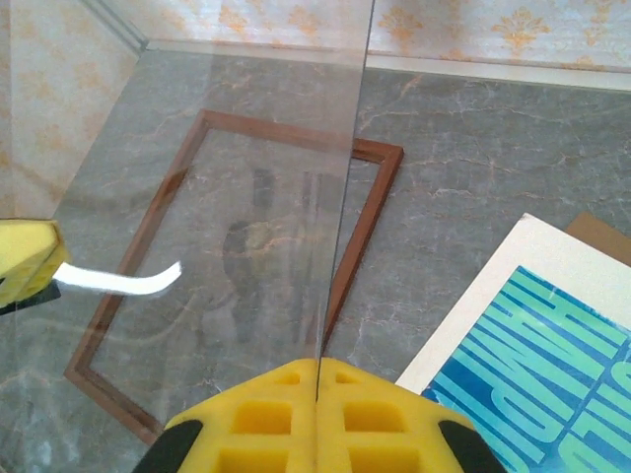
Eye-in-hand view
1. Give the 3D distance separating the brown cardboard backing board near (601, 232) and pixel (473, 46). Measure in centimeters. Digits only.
26
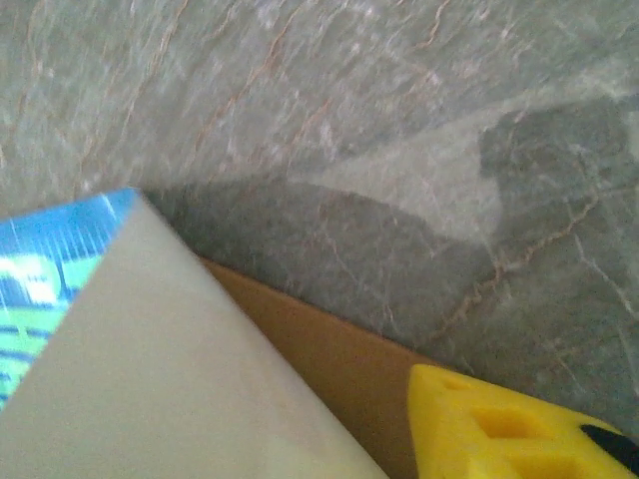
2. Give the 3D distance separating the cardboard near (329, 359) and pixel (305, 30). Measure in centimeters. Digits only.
9
